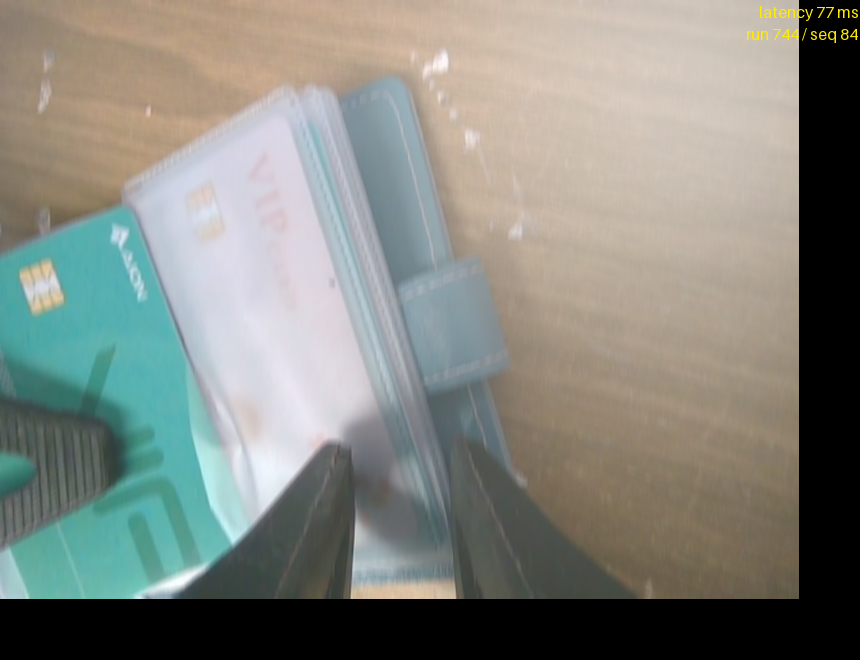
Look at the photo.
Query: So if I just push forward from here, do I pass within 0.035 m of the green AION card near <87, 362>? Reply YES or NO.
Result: NO
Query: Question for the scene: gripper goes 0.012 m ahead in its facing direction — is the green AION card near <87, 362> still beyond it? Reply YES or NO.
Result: YES
